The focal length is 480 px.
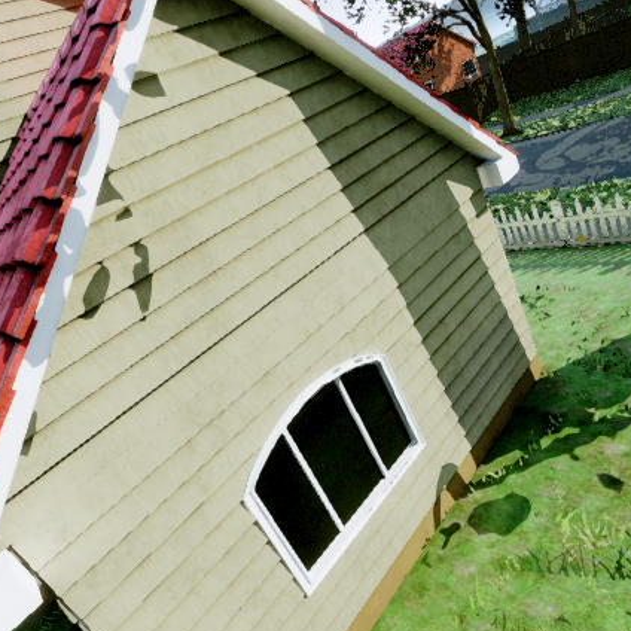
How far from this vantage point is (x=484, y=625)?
4.73 meters

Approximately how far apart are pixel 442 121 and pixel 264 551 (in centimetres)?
477

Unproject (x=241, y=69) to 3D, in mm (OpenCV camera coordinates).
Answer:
(-619, -2104, 3940)

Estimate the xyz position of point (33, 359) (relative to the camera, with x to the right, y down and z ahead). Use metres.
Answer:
(-1.66, 0.25, 2.92)

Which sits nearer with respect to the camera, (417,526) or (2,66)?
(417,526)

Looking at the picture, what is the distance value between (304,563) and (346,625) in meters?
0.90

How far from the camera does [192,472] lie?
3.87m

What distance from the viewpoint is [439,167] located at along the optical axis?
5.59m

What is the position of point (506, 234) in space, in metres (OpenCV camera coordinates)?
(5.17, -2.21, 12.48)

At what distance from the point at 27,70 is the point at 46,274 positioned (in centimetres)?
621

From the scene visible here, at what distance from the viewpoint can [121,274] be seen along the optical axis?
3468mm

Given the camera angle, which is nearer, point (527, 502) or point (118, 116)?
point (118, 116)

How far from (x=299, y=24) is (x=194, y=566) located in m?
4.58

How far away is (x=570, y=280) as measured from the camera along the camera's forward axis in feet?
30.0

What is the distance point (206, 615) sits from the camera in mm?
4024

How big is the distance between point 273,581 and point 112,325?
2678mm

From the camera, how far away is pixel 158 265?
142 inches

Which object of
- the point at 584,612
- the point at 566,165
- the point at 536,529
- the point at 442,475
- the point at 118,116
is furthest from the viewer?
the point at 566,165

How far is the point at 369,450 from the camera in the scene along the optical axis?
5137mm

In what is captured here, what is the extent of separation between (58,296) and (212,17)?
254 cm

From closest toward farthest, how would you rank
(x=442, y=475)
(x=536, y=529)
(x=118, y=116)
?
1. (x=118, y=116)
2. (x=536, y=529)
3. (x=442, y=475)

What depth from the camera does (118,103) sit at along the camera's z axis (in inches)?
122
